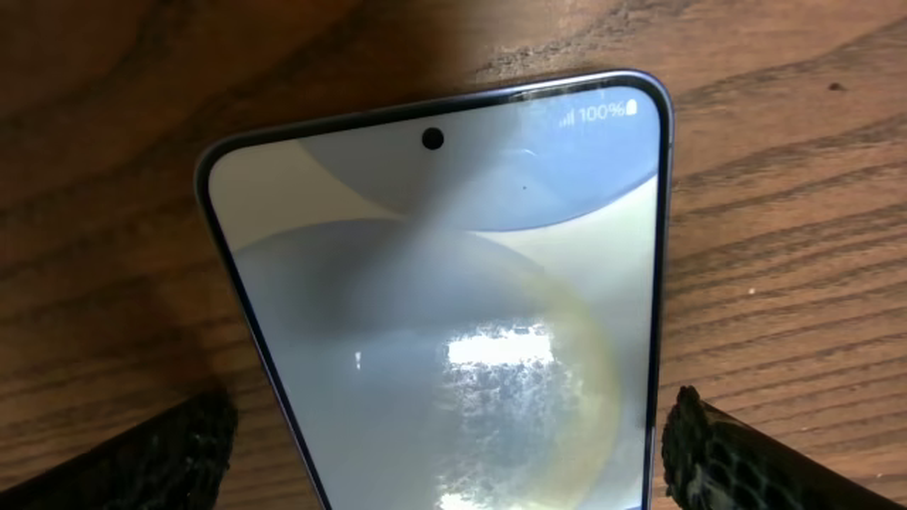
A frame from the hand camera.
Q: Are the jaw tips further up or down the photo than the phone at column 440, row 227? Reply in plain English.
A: In the photo, the jaw tips appear further down.
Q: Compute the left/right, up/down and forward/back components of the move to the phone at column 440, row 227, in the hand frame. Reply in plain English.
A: To land the fingertips on the phone, translate the gripper 0.2 centimeters left, 3.9 centimeters up and 0.8 centimeters forward.
